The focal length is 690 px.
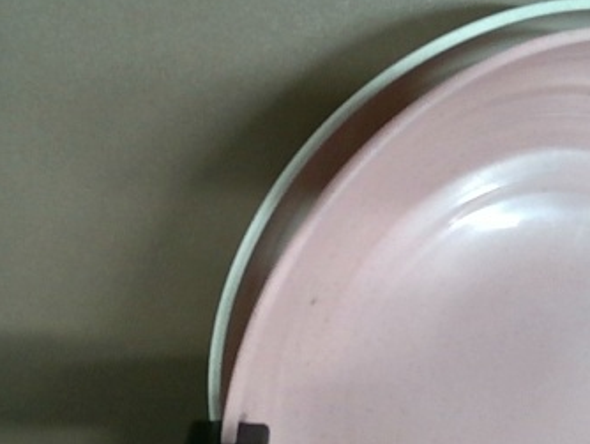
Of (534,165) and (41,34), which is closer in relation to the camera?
(41,34)

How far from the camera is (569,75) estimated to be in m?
0.178

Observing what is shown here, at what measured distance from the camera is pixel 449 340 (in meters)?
0.204

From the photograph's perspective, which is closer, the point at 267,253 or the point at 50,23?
the point at 50,23

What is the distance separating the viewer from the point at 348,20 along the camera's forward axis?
0.177m

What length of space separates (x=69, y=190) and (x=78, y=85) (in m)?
0.026

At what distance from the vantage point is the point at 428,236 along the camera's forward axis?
197mm

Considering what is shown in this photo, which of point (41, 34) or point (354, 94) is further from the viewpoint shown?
point (354, 94)

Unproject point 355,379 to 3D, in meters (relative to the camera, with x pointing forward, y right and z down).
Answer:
(0.197, 0.017, 0.045)

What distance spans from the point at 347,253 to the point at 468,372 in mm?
56

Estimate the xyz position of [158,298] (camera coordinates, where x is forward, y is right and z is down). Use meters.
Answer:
(0.187, -0.038, 0.021)

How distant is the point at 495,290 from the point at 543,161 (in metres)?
0.040

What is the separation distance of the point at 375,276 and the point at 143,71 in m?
0.084

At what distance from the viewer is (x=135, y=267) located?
18.3cm

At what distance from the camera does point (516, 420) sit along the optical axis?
0.211m

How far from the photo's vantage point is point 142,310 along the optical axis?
18.7 cm

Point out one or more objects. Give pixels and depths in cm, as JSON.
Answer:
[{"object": "beige plate", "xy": [265, 239], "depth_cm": 19.4}]

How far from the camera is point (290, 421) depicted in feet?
0.606
